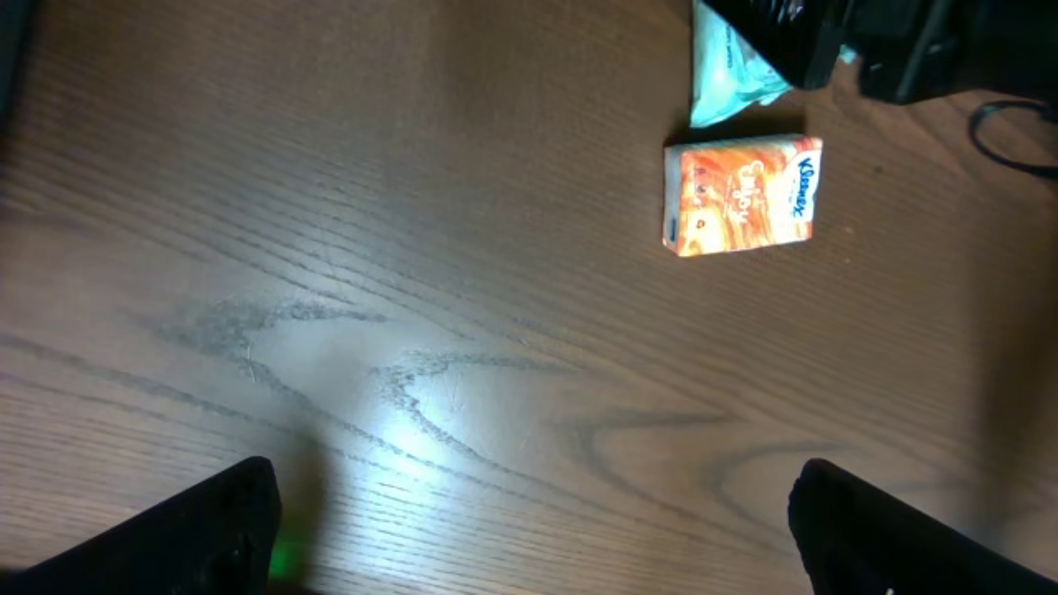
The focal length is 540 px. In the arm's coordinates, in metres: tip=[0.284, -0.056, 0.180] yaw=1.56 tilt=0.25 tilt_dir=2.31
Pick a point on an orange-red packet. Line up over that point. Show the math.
Orange-red packet: at (739, 182)
Going straight down, the gripper lands at: (461, 260)
Gap right in the image ≈ 0.132 m
Gap up in the image ≈ 0.041 m
Image right, in the arm's axes = (cos(yaw), sin(yaw)) = (cos(1.56), sin(1.56)) = (0.011, 1.000)
Image up, in the arm's axes = (-sin(yaw), cos(yaw)) = (-1.000, 0.011)
Move = gap right × image right + gap up × image up = 0.132 × (0.011, 1.000) + 0.041 × (-1.000, 0.011) = (-0.040, 0.132) m
New position = tip + move = (0.284, -0.056) + (-0.040, 0.132) = (0.244, 0.076) m
Distance to move = √((-0.040)² + 0.132²) = 0.138 m
Lined up before the move (within 0.02 m)? 0.138 ≥ 0.02, so no
